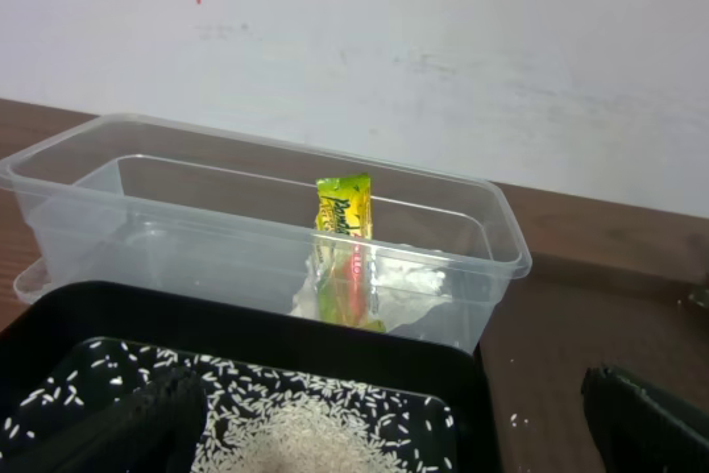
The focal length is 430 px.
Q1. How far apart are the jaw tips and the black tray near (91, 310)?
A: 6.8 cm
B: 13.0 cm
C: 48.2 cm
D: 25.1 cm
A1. D

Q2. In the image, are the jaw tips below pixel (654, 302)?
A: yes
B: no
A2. A

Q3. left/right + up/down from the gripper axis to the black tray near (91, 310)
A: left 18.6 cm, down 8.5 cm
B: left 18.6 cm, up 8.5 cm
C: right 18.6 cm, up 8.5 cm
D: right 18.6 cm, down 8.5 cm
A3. A

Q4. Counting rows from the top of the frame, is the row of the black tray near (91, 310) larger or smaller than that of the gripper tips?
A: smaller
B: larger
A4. A

